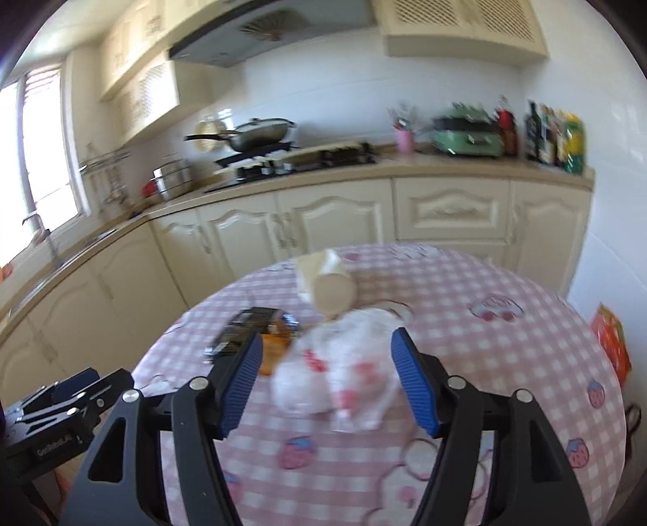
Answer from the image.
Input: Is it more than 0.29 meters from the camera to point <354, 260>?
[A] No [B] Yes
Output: B
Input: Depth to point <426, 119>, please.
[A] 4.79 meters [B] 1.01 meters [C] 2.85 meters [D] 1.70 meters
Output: B
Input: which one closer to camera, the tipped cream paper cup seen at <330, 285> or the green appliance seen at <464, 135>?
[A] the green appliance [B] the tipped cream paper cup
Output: B
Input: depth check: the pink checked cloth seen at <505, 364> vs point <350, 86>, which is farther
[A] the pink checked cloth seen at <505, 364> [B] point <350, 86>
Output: B
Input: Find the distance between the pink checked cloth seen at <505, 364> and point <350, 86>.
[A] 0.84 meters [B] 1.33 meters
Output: B
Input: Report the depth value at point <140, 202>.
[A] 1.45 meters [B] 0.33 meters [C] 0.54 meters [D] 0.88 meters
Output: A
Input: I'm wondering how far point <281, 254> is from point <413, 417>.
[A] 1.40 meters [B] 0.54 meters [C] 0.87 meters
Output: C
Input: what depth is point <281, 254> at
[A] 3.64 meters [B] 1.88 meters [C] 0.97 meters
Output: C
